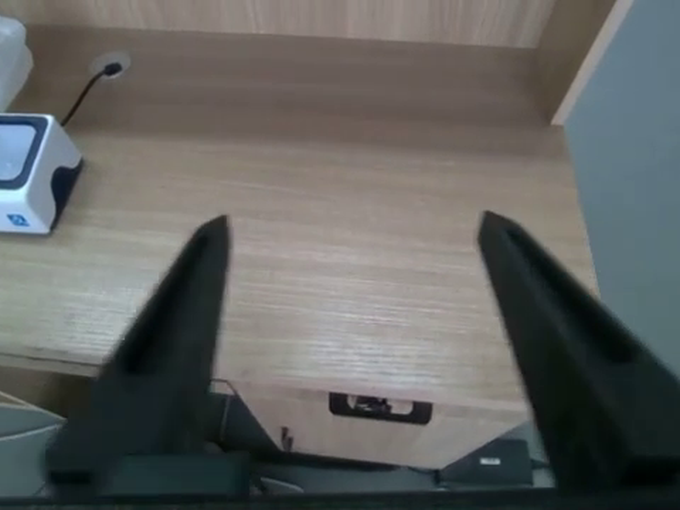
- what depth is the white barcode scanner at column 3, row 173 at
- approximately 44.1 cm
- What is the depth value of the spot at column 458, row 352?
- approximately 42.3 cm
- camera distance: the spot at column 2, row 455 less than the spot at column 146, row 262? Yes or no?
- no
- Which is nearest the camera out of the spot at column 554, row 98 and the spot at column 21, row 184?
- the spot at column 21, row 184
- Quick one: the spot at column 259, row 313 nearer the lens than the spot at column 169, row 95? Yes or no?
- yes
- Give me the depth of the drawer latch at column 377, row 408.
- approximately 46.5 cm
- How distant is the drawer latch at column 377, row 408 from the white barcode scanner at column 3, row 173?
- approximately 44.1 cm
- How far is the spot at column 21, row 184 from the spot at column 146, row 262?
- approximately 14.0 cm
